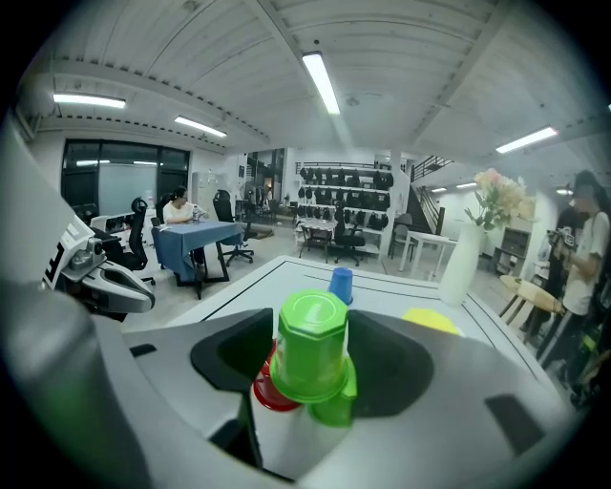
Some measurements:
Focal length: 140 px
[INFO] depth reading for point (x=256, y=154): 487 cm
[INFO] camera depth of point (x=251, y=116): 248 cm
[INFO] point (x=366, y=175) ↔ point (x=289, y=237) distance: 261 cm
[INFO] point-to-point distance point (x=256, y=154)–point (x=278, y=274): 595 cm
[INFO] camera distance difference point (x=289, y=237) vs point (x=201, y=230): 307 cm
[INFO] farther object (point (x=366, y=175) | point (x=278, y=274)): Point (x=366, y=175)
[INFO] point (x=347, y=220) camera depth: 300 cm
